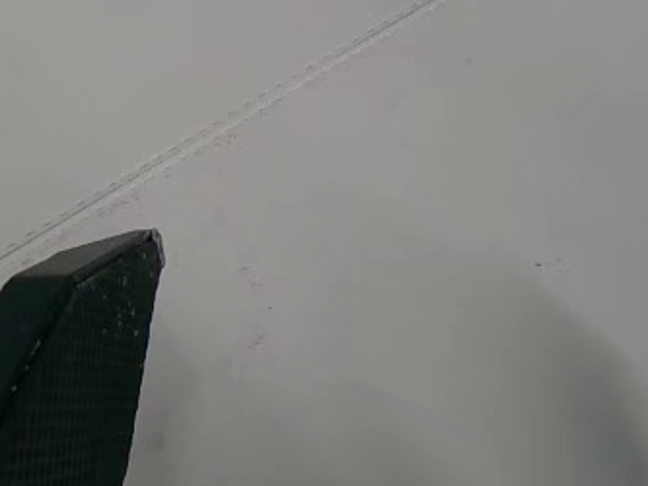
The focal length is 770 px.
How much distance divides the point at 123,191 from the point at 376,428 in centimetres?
7.4

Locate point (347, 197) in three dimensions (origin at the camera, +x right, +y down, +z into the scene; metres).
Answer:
(0.005, -0.009, 0.150)

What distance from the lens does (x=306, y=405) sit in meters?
0.12

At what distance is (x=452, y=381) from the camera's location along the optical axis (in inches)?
4.88

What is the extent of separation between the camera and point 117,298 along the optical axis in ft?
0.28

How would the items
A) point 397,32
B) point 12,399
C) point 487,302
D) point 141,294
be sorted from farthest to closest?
point 397,32 → point 487,302 → point 141,294 → point 12,399

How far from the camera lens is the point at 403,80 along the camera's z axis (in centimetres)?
16.8

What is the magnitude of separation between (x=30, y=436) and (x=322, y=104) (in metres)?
0.11

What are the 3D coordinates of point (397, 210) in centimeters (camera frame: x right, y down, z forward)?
(1.4, -0.6, 14.6)

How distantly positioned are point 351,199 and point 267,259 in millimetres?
21

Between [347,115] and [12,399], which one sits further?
[347,115]

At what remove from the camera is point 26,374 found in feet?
0.22

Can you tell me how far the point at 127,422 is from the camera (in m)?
0.09

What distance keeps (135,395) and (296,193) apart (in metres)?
0.07

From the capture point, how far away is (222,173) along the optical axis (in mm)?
159

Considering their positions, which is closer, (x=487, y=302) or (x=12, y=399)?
(x=12, y=399)

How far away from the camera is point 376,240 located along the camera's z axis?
5.63 inches

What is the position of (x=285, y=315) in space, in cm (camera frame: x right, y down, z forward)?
(-0.7, 1.3, 13.6)

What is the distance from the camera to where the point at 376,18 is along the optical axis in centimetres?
18.2

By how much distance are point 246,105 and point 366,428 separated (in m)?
0.08

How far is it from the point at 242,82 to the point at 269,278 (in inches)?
2.17

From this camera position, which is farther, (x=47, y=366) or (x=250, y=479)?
(x=250, y=479)

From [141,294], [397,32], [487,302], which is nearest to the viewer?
[141,294]
